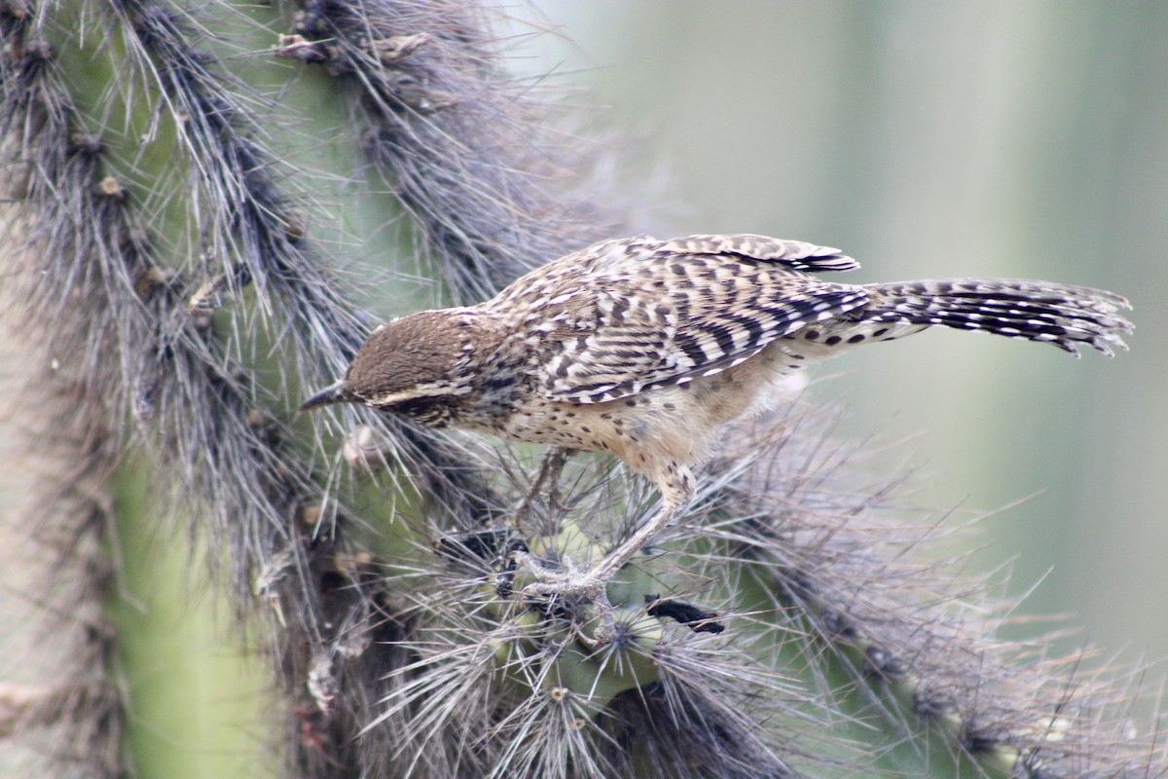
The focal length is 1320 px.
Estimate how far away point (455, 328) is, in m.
0.287
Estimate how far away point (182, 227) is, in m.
0.291
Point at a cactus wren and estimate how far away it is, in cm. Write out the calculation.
Location: (674, 352)
Edge pixels: (306, 404), (1123, 299)
Apparent size = √((1123 − 306)² + (404 − 299)²) = 824 px
True size ≈ 19.0 cm
Depth = focal length × true size / apparent size = 1320 × 19.0 / 824 = 30.4 cm
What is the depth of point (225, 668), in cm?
32.8
